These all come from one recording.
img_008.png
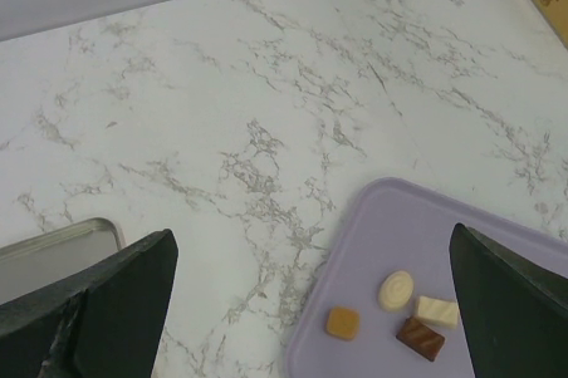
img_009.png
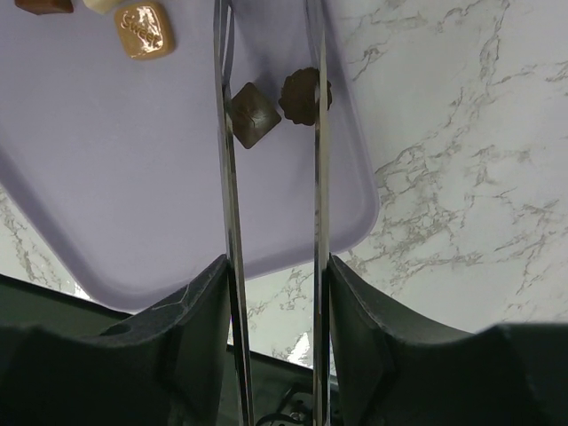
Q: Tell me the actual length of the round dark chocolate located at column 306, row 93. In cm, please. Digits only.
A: 2.8
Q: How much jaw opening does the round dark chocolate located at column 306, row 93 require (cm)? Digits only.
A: 1.8
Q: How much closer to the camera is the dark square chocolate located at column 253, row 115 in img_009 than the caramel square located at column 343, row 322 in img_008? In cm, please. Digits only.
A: 22.3
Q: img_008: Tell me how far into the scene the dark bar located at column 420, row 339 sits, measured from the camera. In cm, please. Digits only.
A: 39.9
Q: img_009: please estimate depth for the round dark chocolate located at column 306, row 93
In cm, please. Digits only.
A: 18.4
